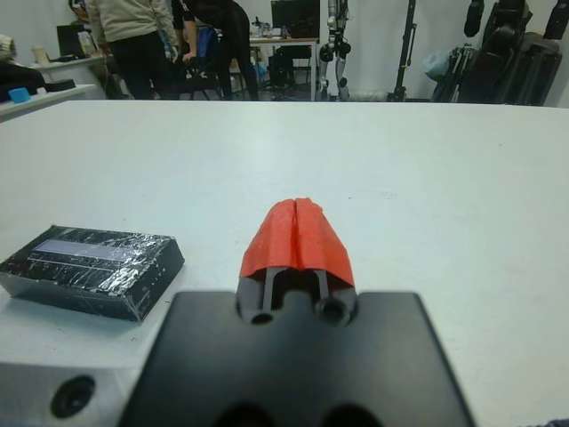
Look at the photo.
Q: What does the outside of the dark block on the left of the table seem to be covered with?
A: Shiny black plastic wrap or tape
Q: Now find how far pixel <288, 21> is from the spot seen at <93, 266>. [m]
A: 2.492
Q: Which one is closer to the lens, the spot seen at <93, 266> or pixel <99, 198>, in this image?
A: spot seen at <93, 266>
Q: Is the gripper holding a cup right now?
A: No, it isn't.
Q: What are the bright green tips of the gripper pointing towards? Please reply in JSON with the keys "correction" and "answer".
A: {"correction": "The gripper tips are red-orange, not bright green.", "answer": "They point ahead, over the white tabletop."}
